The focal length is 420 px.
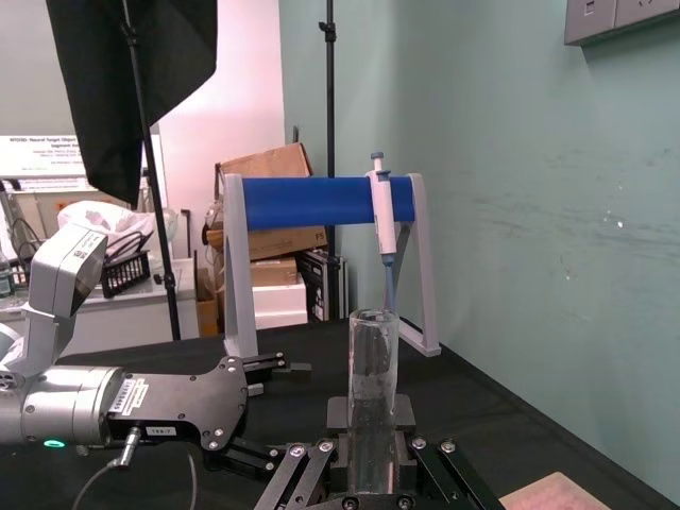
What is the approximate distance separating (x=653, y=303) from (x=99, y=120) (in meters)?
1.183

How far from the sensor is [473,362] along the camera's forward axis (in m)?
1.071

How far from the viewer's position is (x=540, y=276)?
841mm

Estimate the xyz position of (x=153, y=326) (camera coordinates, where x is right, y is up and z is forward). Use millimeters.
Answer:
(-532, -181, 1163)

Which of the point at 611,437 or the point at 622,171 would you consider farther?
the point at 611,437

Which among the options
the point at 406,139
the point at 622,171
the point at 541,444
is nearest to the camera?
the point at 541,444

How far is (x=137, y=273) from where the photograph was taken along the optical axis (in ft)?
4.060

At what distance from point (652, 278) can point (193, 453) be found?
2.247ft

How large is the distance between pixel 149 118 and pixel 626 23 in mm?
1033

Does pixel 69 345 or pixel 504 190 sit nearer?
pixel 504 190

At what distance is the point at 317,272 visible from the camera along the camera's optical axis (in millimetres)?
1765

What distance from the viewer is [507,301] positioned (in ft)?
3.064

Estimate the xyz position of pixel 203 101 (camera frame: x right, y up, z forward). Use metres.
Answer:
(-0.842, 0.960, 2.490)

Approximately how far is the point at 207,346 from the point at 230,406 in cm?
39.0

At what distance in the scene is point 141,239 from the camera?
1223mm

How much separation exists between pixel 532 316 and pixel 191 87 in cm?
103.1

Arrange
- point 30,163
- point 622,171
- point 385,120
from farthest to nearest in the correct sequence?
1. point 30,163
2. point 385,120
3. point 622,171

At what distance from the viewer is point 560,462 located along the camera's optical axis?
1.369ft

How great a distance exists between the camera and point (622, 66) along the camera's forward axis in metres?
0.647

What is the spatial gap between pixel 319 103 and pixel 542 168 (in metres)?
1.441

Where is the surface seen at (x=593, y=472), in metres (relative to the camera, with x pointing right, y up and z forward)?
(0.243, -0.206, 0.405)

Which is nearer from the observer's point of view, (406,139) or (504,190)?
(504,190)

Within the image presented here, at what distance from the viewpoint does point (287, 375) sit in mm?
363
